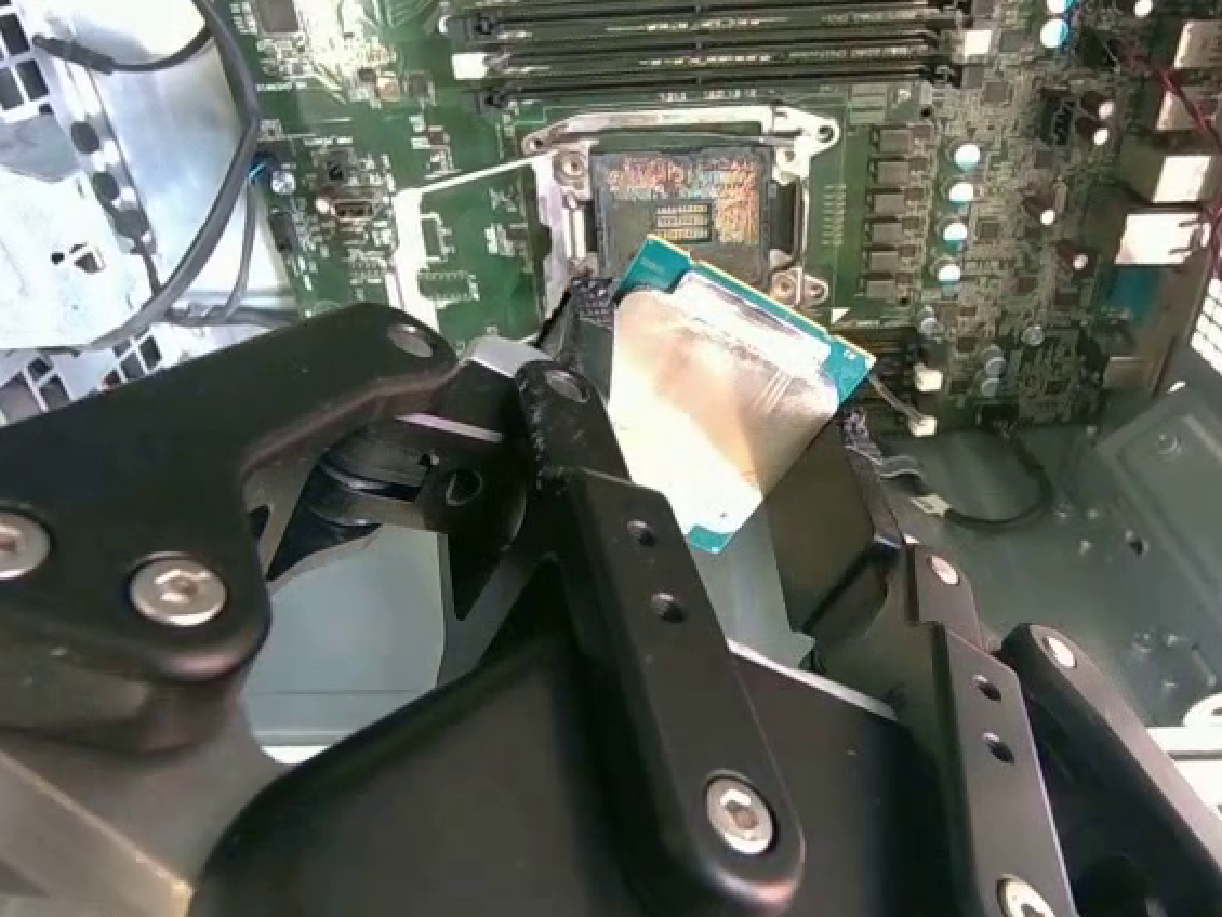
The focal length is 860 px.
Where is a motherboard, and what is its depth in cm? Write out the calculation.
Position in the image: (907, 133)
Edges: (269, 181), (1207, 181)
Apparent size = 1207 - 269 = 938 px
Physical size ≈ 29.8 cm
Depth = focal length * physical size / apparent size = 860 * 29.8 / 938 = 27.3 cm
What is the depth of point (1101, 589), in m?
0.269
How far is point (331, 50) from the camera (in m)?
0.265
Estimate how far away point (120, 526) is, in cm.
6.2
